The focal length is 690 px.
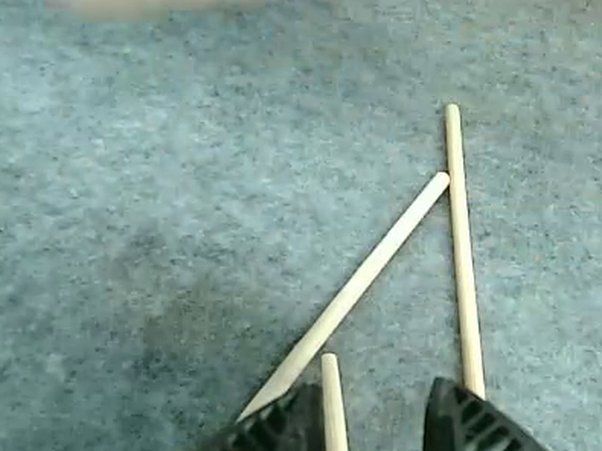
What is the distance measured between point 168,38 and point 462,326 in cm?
17.0

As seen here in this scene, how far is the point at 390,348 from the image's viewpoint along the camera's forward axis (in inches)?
8.22

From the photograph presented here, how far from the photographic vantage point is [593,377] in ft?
0.685

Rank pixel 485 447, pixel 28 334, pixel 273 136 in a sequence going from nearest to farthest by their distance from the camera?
pixel 485 447
pixel 28 334
pixel 273 136

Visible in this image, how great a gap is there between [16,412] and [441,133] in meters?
0.179

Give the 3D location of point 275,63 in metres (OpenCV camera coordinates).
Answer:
(-0.010, -0.067, 0.293)

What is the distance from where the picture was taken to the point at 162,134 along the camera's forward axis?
0.848ft

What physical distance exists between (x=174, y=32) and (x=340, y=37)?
0.070 m

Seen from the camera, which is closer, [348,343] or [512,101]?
[348,343]

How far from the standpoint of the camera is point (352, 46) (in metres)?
0.306

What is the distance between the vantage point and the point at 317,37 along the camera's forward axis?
1.007 ft

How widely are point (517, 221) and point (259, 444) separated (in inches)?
6.61

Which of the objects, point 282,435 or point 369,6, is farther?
point 369,6

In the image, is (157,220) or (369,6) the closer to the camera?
(157,220)

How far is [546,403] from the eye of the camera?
20.1 centimetres

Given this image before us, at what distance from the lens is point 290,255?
9.00 inches

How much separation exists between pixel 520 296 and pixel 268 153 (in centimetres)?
10.5

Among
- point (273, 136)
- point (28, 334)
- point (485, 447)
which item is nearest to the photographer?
point (485, 447)

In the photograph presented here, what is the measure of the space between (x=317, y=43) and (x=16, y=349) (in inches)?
6.97

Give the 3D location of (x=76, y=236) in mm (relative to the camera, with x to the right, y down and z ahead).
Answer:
(-69, 4, 225)

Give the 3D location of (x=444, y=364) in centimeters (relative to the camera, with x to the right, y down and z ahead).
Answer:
(4.4, 4.3, 20.7)

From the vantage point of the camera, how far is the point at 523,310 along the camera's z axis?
223mm

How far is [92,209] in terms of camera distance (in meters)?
0.233
